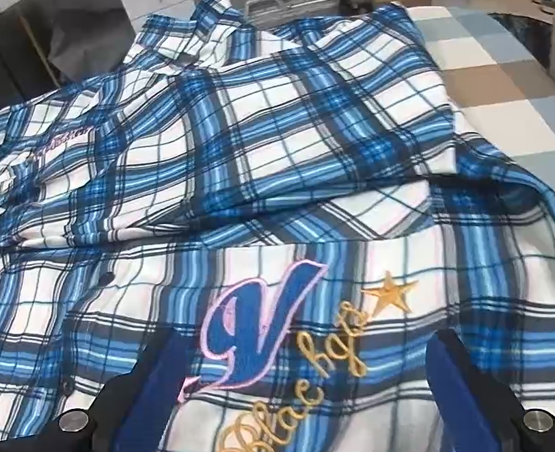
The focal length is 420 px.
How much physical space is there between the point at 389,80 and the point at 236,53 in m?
0.163

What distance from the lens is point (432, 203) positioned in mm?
216

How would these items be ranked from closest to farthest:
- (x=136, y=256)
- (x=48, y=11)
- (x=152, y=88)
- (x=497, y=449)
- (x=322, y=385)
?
(x=497, y=449) → (x=322, y=385) → (x=136, y=256) → (x=152, y=88) → (x=48, y=11)

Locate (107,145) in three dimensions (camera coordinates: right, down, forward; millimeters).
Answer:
(-147, -68, 337)

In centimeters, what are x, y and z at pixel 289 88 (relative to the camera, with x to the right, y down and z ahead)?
(0.8, -10.4, 30.8)

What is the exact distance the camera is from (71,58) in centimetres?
160.8

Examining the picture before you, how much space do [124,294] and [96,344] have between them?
0.034 meters

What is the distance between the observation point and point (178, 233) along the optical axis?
247mm

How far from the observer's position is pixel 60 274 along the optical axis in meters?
0.248

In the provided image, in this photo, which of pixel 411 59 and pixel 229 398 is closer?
pixel 229 398

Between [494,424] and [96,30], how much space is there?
199.0 cm

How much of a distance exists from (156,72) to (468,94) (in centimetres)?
30.6

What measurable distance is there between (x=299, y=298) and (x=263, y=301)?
1.8 cm

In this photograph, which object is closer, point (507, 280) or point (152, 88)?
point (507, 280)

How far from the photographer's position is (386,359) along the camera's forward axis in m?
0.170

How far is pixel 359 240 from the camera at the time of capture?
216mm

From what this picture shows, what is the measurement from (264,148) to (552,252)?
182 mm

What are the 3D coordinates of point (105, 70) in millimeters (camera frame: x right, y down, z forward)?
(-756, -665, 1638)

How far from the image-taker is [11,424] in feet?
0.567

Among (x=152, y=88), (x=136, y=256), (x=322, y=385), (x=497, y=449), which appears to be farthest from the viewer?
(x=152, y=88)

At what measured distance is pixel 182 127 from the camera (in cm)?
31.4

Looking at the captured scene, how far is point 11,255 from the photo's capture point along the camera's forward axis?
0.282 meters

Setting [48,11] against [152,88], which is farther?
[48,11]
